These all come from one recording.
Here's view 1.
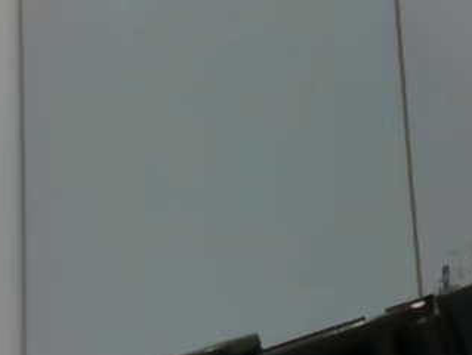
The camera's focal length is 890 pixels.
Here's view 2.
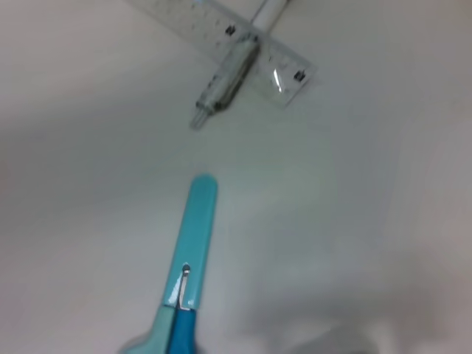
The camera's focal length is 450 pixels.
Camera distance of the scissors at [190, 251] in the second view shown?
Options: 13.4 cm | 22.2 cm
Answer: 22.2 cm
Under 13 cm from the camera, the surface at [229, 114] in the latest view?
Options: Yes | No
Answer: No
